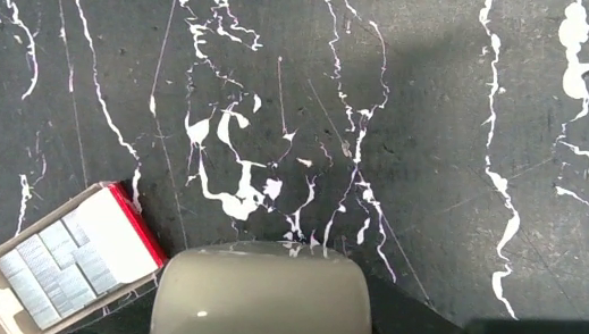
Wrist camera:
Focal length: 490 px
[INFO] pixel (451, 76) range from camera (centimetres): 15.9
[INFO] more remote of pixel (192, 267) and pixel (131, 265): pixel (131, 265)
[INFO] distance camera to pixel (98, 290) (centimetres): 18.7
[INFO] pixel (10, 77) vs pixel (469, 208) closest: pixel (469, 208)
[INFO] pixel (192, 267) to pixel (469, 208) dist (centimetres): 10.7
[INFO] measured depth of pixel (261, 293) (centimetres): 8.8
